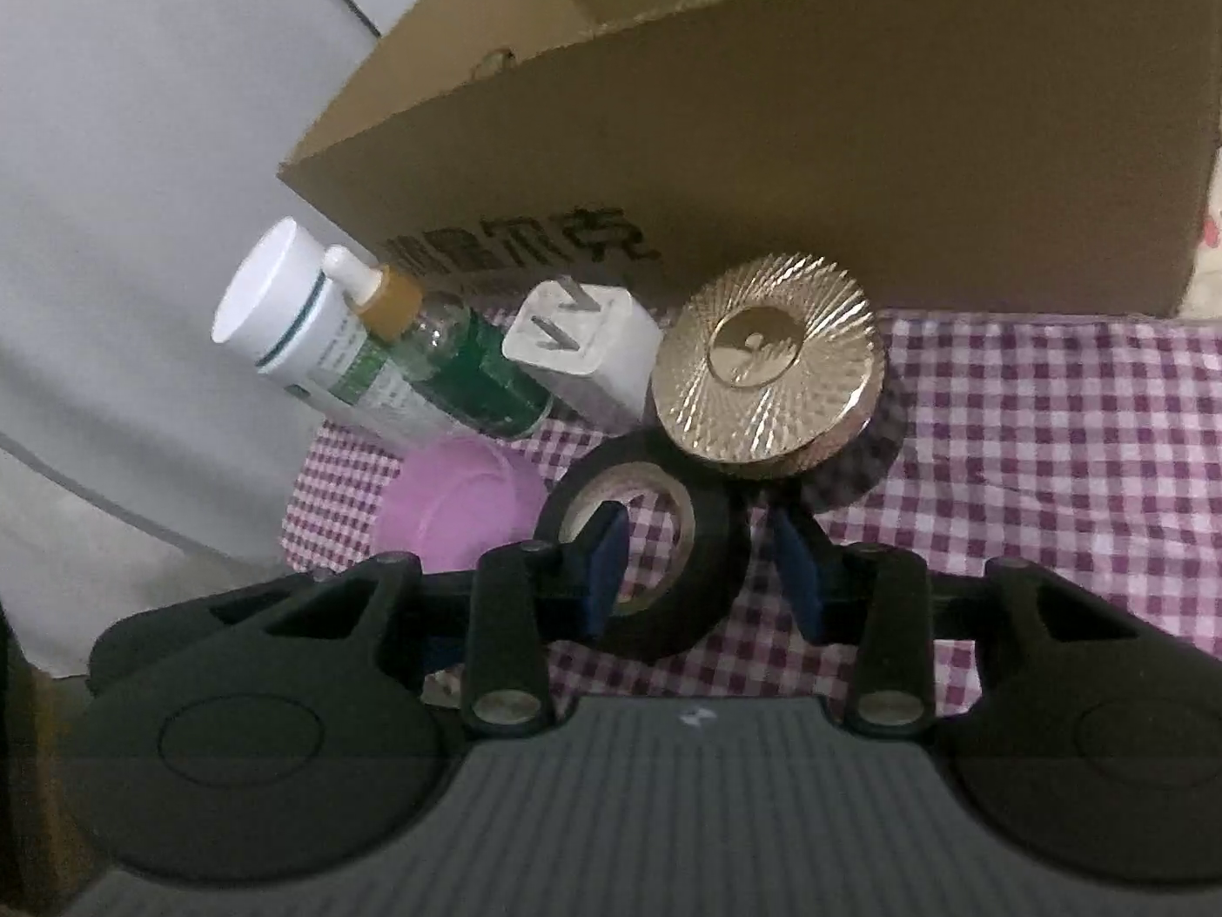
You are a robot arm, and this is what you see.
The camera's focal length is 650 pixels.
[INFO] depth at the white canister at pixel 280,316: 18 centimeters
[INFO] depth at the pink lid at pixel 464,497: 21 centimeters
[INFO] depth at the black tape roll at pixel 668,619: 14 centimeters
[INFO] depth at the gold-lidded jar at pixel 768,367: 14 centimeters
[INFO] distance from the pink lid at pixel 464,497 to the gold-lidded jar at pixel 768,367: 13 centimeters
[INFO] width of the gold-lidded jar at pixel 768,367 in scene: 5 centimeters
